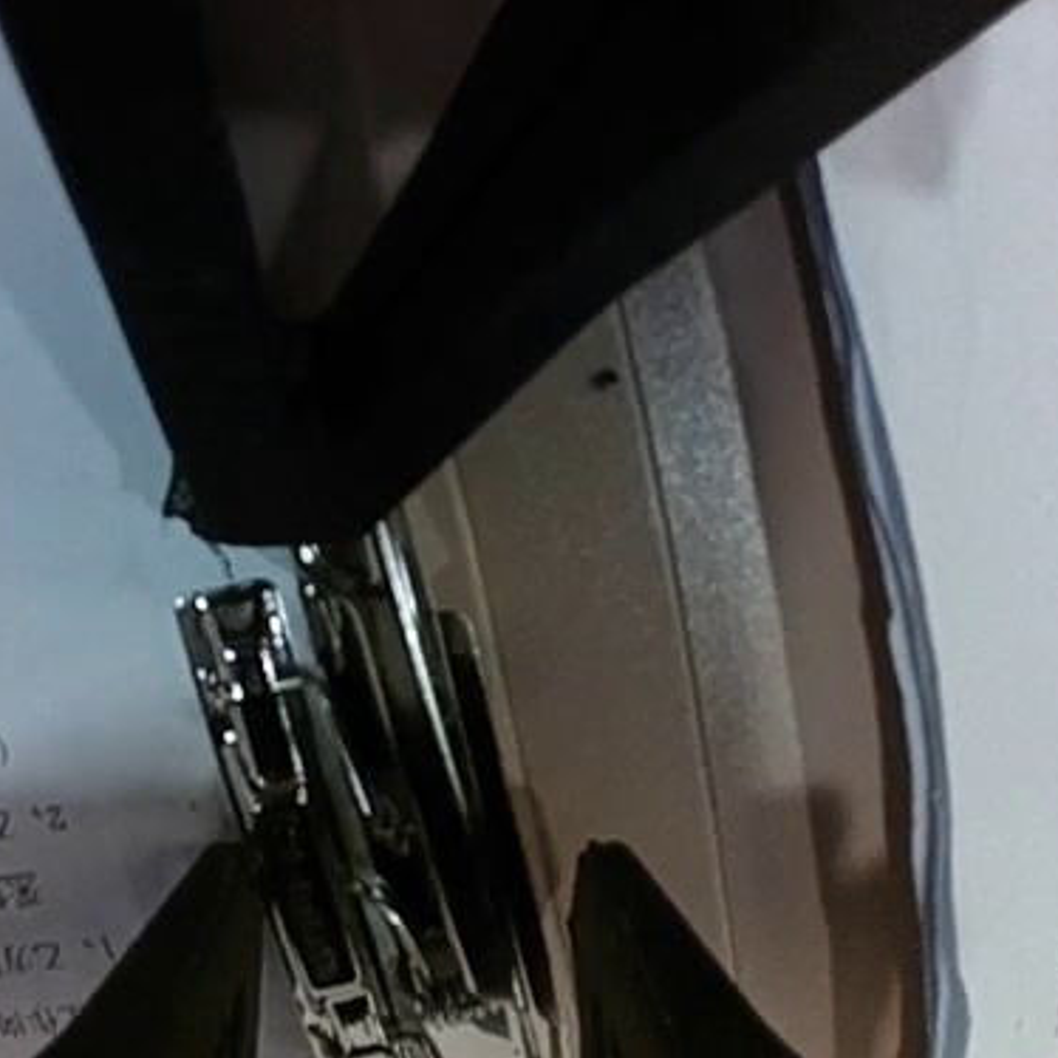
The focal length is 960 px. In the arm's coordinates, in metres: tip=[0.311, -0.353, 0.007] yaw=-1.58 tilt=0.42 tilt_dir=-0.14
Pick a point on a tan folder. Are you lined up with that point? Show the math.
Tan folder: at (564, 575)
Spot straight below the gripper: (415, 870)
Error right in the picture ≈ 0.016 m
Error up in the picture ≈ 0.033 m
Picture right, in the arm's axes = (cos(yaw), sin(yaw)) = (cos(-1.58), sin(-1.58)) = (-0.009, -1.000)
Picture up, in the arm's axes = (-sin(yaw), cos(yaw)) = (1.000, -0.009)
Move = error right · picture right + error up · picture up = 0.016 · (-0.009, -1.000) + 0.033 · (1.000, -0.009) = (0.033, -0.016) m
New position = tip + move = (0.311, -0.353) + (0.033, -0.016) = (0.344, -0.369) m
Length of the move = √(0.033² + (-0.016)²) = 0.037 m
Lined up (within 0.02 m)? 0.037 ≥ 0.02, so no
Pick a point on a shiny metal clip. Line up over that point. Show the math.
Shiny metal clip: at (338, 830)
Spot straight below the gripper: (415, 870)
Error right in the picture ≈ -0.008 m
Error up in the picture ≈ 0.005 m
Picture right, in the arm's axes = (cos(yaw), sin(yaw)) = (cos(-1.58), sin(-1.58)) = (-0.009, -1.000)
Picture up, in the arm's axes = (-sin(yaw), cos(yaw)) = (1.000, -0.009)
Move = error right · picture right + error up · picture up = -0.008 · (-0.009, -1.000) + 0.005 · (1.000, -0.009) = (0.005, 0.008) m
New position = tip + move = (0.311, -0.353) + (0.005, 0.008) = (0.316, -0.345) m
Length of the move = √(0.005² + 0.008²) = 0.009 m
Lined up to begin with (within 0.02 m)? 0.009 < 0.02, so yes
